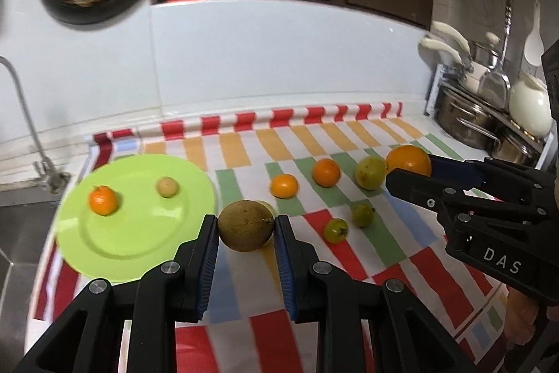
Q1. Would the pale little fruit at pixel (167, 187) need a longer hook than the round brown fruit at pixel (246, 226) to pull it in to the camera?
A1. yes

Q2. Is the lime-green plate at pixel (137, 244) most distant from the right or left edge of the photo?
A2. right

